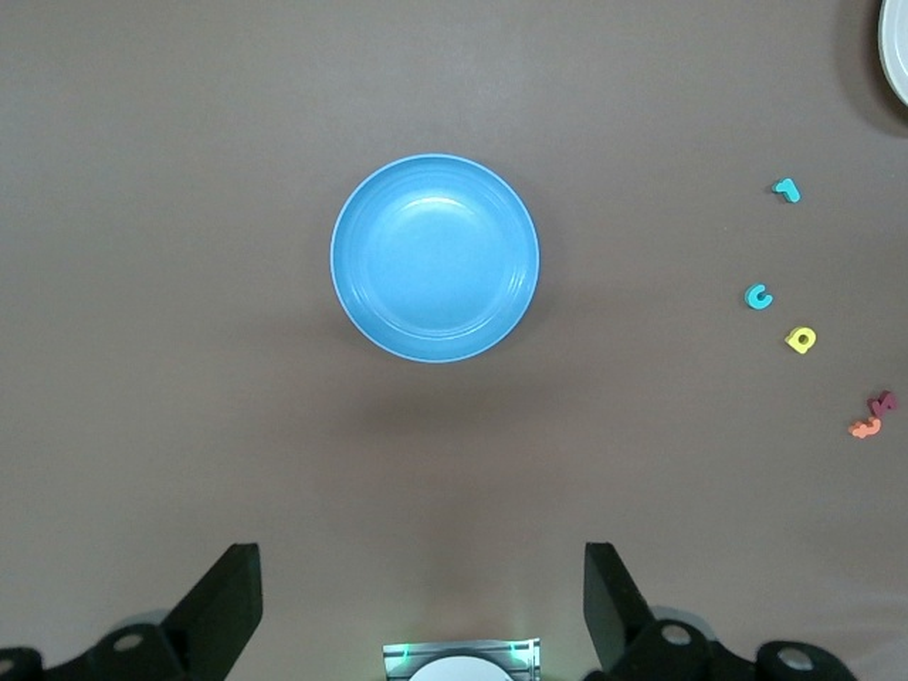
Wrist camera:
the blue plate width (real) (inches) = 7.7
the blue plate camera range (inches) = 21.0
